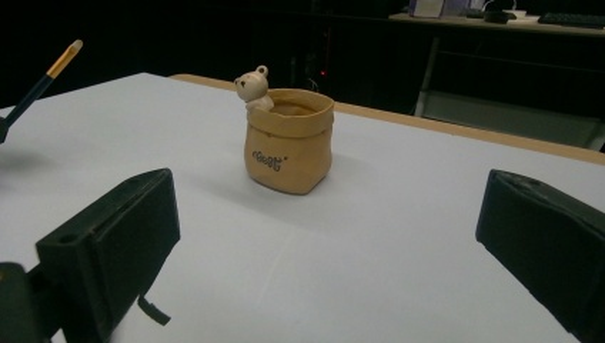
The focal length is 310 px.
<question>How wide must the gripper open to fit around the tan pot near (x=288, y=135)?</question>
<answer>75 mm</answer>
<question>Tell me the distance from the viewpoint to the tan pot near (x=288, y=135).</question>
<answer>251 mm</answer>
